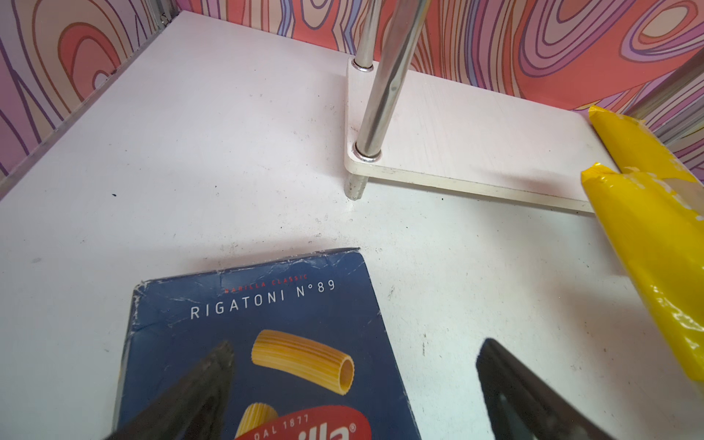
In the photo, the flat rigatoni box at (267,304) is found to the left of the gripper.
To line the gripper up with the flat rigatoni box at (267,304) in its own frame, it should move 54 mm to the left and 29 mm down.
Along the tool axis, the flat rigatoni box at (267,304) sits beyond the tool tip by 55 mm.
